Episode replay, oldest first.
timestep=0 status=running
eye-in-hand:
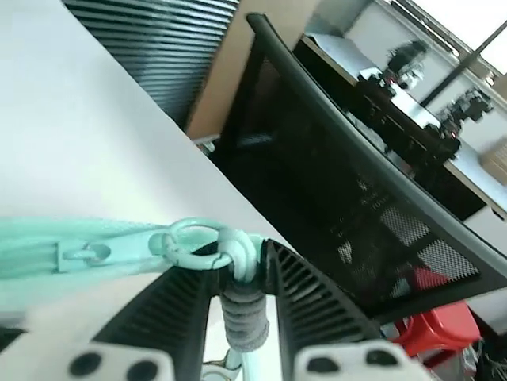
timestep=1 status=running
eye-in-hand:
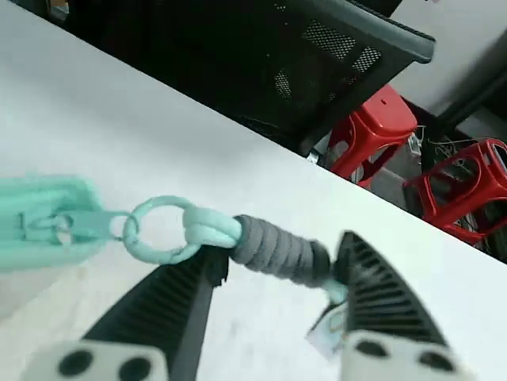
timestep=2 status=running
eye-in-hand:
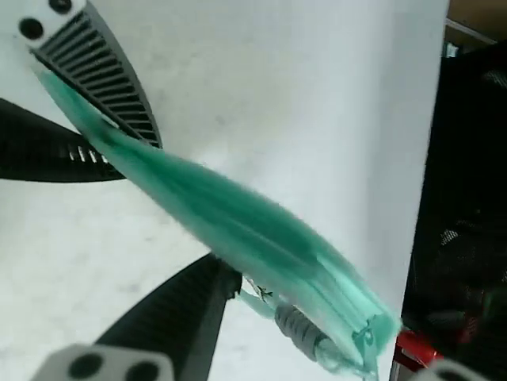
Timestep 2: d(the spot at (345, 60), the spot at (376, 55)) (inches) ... 1.7
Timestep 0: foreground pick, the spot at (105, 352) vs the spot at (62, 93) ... spot at (105, 352)
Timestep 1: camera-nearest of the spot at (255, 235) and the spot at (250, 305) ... spot at (255, 235)
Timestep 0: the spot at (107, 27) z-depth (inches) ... 34.1
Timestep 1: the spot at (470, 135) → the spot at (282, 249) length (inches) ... 99.2
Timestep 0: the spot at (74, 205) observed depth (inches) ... 14.0
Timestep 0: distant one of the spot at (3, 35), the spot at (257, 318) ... spot at (3, 35)
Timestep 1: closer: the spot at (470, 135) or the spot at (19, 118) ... spot at (19, 118)
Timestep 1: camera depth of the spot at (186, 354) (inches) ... 3.4
